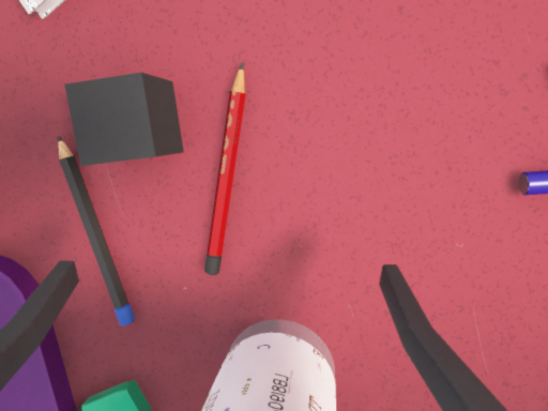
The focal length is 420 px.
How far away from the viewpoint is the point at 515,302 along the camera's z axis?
0.204 m

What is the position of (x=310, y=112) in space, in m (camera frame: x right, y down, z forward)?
(0.018, -0.044, 0.201)

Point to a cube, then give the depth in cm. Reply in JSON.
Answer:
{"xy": [124, 118], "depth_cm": 17.7}

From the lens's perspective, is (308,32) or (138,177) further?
(138,177)

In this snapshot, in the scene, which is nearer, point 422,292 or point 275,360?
point 275,360

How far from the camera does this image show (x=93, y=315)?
0.236m

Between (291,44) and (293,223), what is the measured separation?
86 millimetres

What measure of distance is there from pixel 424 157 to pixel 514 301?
83 mm

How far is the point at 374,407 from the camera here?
22.4 centimetres

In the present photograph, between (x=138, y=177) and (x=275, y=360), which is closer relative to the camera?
(x=275, y=360)

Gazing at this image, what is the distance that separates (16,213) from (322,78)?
180 mm

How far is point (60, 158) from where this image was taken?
0.214 m

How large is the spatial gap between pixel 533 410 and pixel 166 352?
0.194 metres

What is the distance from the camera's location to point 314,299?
217mm

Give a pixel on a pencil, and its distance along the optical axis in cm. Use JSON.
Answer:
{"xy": [95, 234], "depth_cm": 21.9}

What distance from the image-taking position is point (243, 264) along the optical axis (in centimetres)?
21.9

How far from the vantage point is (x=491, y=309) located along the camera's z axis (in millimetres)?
206

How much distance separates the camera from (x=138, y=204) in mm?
221

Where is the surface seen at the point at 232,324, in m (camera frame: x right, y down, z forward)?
(-0.022, 0.064, 0.226)
